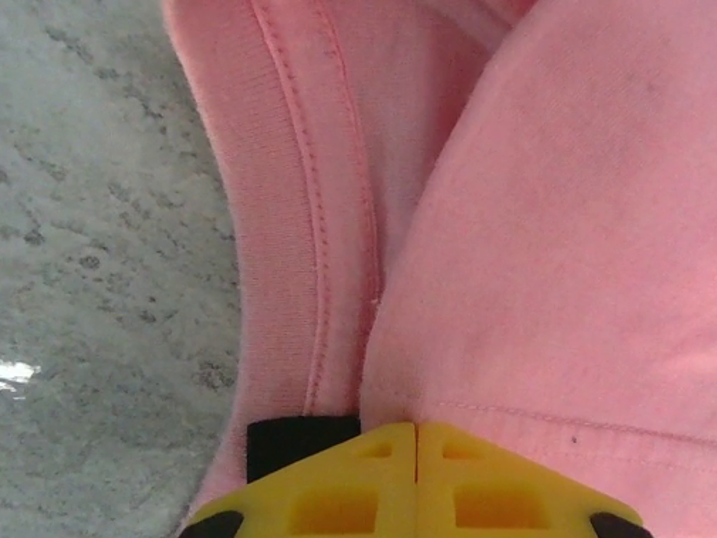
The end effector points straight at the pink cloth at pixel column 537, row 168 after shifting 2.0 centimetres to the right and 4.3 centimetres up.
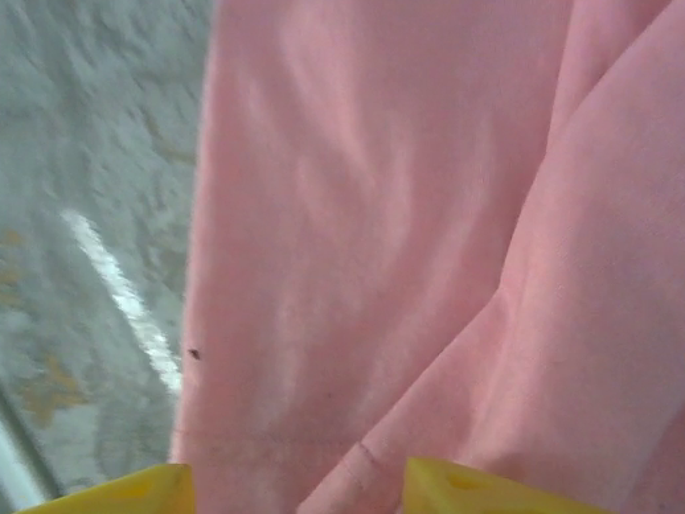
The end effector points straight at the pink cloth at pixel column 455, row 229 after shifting 3.8 centimetres to the right and 3.2 centimetres up.
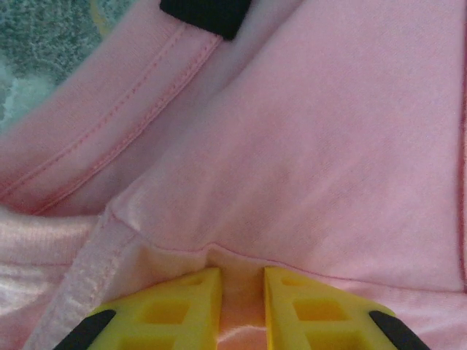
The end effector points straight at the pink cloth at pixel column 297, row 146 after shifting 1.7 centimetres to the right and 4.3 centimetres up.
